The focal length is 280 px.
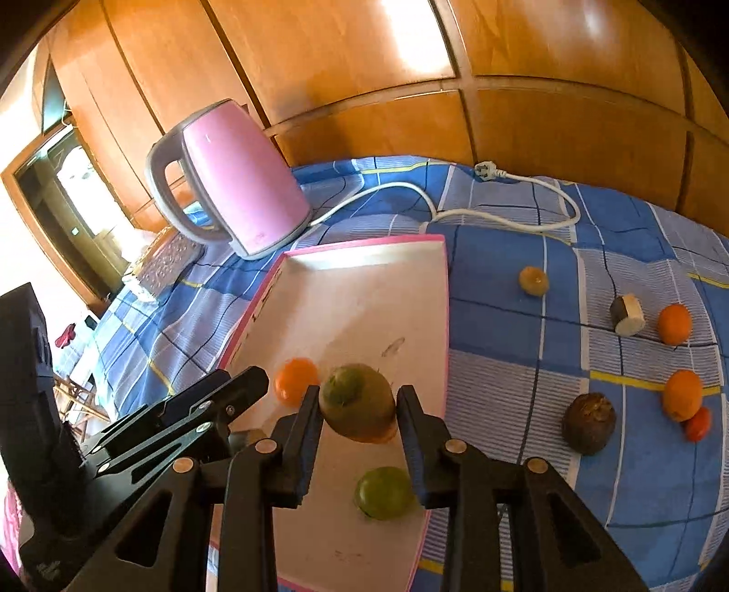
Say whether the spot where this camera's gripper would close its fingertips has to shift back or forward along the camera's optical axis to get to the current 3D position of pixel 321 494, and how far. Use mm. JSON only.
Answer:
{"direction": "forward", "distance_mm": 31}

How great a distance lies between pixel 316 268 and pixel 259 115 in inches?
15.60

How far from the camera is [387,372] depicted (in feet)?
0.686

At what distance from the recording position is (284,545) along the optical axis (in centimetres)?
13.9

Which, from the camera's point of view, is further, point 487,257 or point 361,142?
point 361,142

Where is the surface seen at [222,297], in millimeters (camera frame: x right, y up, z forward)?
(-194, 30, 367)

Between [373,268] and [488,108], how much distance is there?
30.2 centimetres

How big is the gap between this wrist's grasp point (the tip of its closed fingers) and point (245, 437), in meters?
0.097

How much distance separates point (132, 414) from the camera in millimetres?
133

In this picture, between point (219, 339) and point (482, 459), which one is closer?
point (482, 459)

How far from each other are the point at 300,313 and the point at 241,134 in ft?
0.838

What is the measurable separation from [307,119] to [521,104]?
0.365m

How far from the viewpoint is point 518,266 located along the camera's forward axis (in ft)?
0.760

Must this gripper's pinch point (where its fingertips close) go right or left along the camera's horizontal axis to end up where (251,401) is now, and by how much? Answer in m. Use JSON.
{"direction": "left", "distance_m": 0.060}

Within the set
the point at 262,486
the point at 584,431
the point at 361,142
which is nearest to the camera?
the point at 262,486

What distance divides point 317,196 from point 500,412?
449 mm

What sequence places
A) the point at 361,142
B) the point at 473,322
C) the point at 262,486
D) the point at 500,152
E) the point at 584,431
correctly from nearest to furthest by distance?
the point at 262,486, the point at 584,431, the point at 473,322, the point at 500,152, the point at 361,142

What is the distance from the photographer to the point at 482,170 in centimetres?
35.3

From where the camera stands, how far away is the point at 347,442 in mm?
182

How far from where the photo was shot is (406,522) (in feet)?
0.440

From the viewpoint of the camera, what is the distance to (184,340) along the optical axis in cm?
33.2

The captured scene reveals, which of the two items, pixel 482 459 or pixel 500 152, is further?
pixel 500 152

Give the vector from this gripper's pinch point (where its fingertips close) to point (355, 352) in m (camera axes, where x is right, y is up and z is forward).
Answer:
(-0.004, 0.008, 0.101)

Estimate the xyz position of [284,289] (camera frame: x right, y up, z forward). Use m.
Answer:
(-0.083, 0.032, 0.307)

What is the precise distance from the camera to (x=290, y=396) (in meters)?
0.190

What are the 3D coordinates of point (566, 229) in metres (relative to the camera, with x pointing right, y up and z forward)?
(0.228, 0.098, 0.234)

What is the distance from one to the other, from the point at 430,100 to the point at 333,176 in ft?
0.744
